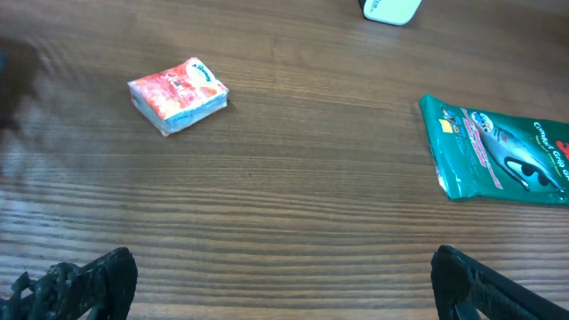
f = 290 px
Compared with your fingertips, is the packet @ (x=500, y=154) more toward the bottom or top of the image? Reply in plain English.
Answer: The packet @ (x=500, y=154) is nearer the top of the image than the fingertips.
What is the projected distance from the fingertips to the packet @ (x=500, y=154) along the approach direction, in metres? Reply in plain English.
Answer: 0.247 m.
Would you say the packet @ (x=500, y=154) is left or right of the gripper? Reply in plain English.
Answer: I'd say right.
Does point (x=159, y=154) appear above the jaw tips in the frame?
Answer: Yes.
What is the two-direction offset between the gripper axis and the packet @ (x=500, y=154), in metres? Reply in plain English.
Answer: Move 0.263 m right and 0.074 m down.
